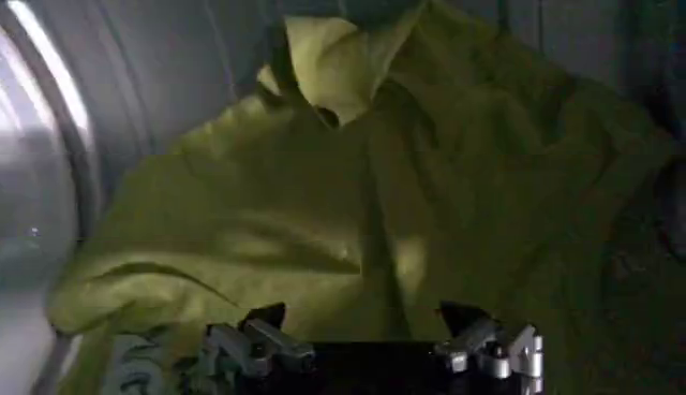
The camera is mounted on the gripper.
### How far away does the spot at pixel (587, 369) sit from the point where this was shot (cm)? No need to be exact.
24 cm

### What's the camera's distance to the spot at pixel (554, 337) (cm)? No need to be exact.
24 cm

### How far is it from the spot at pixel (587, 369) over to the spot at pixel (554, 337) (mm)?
28 mm

